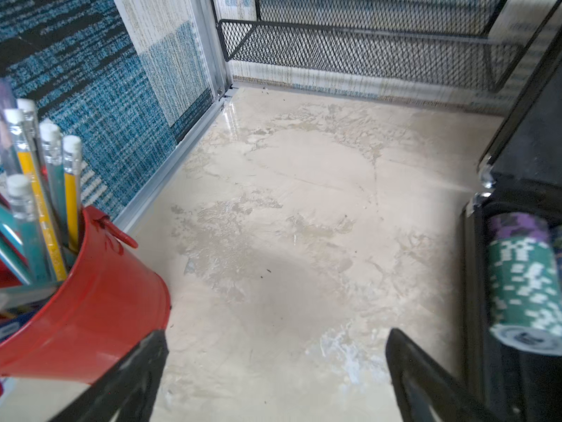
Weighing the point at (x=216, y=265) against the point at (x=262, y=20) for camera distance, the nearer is the point at (x=216, y=265).
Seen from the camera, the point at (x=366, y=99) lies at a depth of 39.8 centimeters.
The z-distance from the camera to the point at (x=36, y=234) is 10.9 centimeters.
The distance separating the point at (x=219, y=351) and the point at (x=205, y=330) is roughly 2.1 centimeters.
